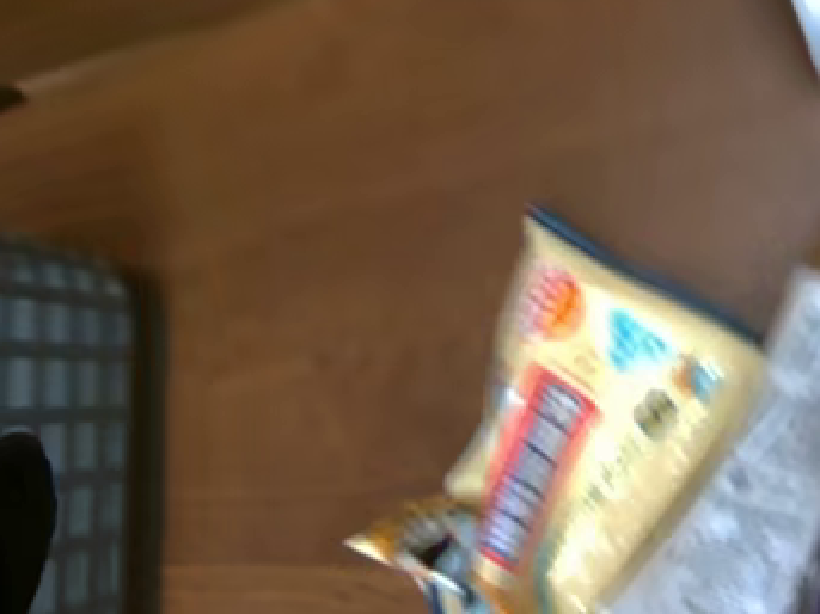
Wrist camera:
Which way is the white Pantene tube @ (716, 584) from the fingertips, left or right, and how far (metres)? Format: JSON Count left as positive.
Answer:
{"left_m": -0.113}
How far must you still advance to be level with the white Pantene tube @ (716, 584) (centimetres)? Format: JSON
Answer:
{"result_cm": 14.8}
